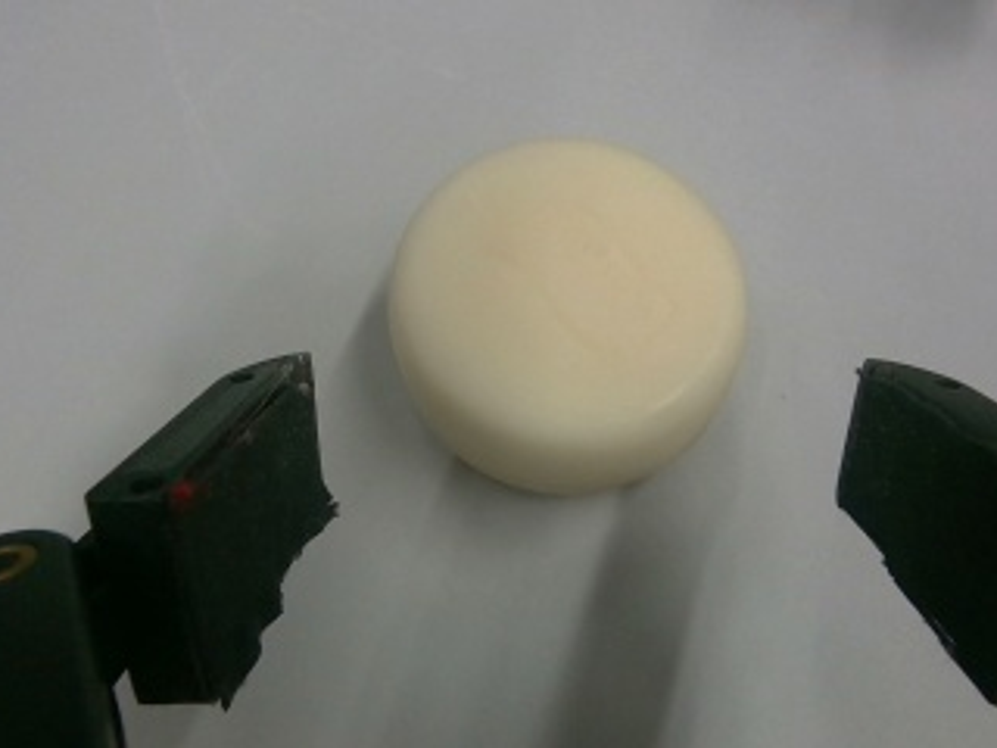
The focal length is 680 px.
To pick up the soap, how wide is it across in millimetres?
Answer:
62 mm
What's the depth to the soap in millimetres?
Answer:
118 mm
